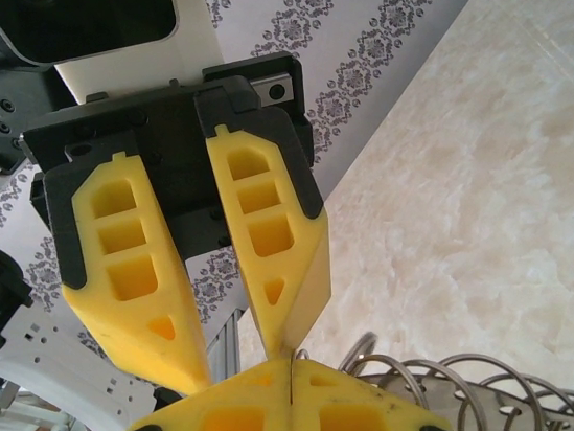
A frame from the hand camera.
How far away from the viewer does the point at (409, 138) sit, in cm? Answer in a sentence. In this image, the depth of the point at (409, 138) is roughly 57.9 cm.
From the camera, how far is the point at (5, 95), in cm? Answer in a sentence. The point at (5, 95) appears at a camera distance of 19.7 cm.
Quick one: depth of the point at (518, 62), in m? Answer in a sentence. The depth of the point at (518, 62) is 0.455 m.
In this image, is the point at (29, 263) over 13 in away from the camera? Yes
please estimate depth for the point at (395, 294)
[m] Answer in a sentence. The point at (395, 294) is at a depth of 0.427 m.
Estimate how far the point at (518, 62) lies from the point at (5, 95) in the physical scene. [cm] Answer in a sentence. The direct distance between the point at (5, 95) and the point at (518, 62) works out to 48.2 cm.
